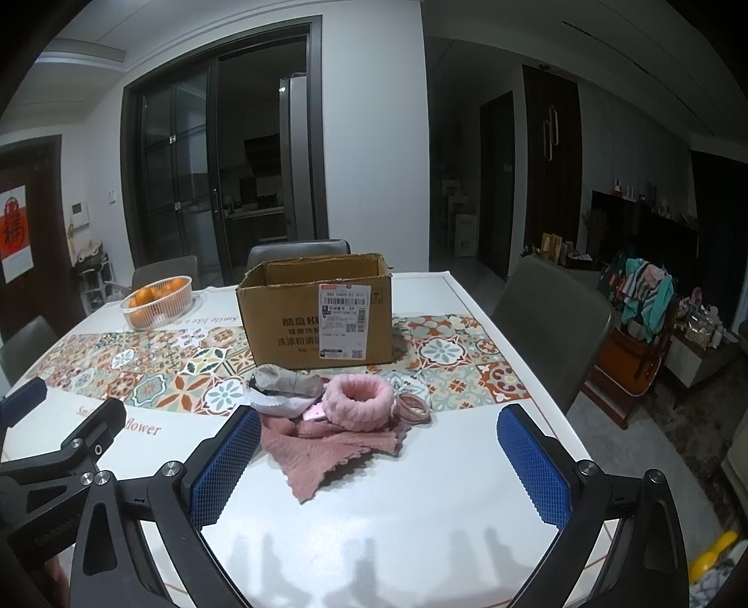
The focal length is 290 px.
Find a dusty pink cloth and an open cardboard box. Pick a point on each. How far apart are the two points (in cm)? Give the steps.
Dusty pink cloth: pixel (323, 449), depth ≈ 28.4 cm
Open cardboard box: pixel (318, 311), depth ≈ 41.3 cm
Offset across the image ≈ 15.4 cm
Depth offset = 41.3 - 28.4 = 12.9 cm
Straight-line distance = √(offset across the image² + depth offset²) = √(15.4² + 12.9²) = 20.1 cm
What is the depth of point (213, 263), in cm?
174.6
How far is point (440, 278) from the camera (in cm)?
83.6
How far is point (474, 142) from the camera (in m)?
3.03
